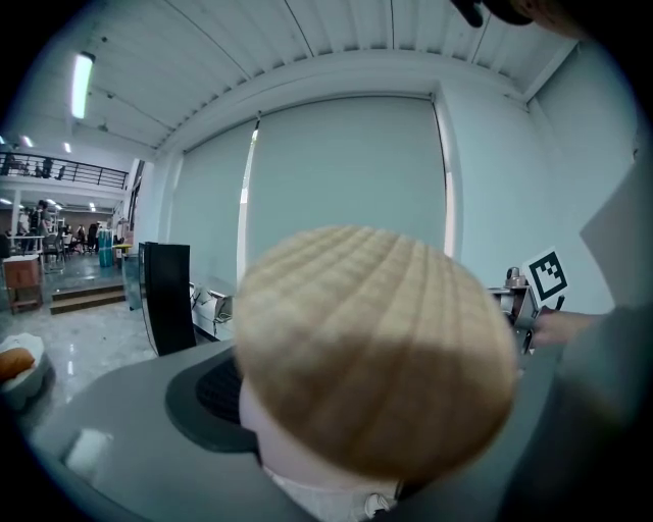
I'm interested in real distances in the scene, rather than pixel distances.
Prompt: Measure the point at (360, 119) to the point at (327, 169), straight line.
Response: 56.8 cm

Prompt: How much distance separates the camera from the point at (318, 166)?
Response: 116.1 cm

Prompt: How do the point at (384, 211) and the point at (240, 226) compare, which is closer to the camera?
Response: the point at (384, 211)

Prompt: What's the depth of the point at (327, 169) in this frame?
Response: 114.4 cm

